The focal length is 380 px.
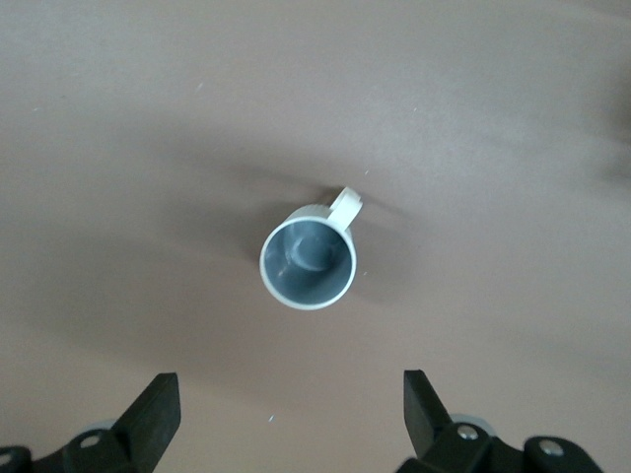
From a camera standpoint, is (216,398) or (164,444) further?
(216,398)

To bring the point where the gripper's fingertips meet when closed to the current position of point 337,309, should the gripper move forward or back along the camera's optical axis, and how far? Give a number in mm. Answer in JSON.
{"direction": "forward", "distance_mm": 278}

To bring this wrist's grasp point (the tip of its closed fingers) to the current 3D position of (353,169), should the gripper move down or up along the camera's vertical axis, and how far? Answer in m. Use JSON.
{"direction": "up", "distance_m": 0.132}

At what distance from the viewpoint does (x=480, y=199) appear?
40.0 cm

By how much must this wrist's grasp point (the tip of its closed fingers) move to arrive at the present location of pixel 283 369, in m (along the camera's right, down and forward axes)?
(-0.031, 0.100, 0.302)

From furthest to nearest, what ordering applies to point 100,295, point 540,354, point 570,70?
point 100,295
point 540,354
point 570,70

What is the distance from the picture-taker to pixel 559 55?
36.3cm

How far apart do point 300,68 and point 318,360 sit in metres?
0.328

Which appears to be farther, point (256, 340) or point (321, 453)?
point (321, 453)

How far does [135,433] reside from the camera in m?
0.115

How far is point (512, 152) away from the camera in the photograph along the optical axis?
387 millimetres

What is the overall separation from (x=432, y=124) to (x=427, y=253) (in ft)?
0.447

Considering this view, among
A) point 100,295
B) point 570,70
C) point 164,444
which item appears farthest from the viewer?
point 100,295

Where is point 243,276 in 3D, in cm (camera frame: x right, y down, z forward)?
(-8.7, 4.4, 44.2)

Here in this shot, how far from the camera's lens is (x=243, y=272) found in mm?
441

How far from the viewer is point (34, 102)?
414 mm

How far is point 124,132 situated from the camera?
414 millimetres

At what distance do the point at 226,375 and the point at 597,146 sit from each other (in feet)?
1.590

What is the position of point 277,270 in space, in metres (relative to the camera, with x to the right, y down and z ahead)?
(-0.040, 0.032, 0.375)

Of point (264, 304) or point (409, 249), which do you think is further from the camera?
point (264, 304)

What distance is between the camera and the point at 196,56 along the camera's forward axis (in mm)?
390

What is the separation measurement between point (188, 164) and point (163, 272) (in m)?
0.132

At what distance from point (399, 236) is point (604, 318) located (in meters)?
0.246

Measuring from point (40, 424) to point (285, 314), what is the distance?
38.3cm

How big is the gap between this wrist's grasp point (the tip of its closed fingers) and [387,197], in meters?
0.278

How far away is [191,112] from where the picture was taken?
1.324ft

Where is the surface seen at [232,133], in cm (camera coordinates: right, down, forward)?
(-9.1, -11.1, 40.5)
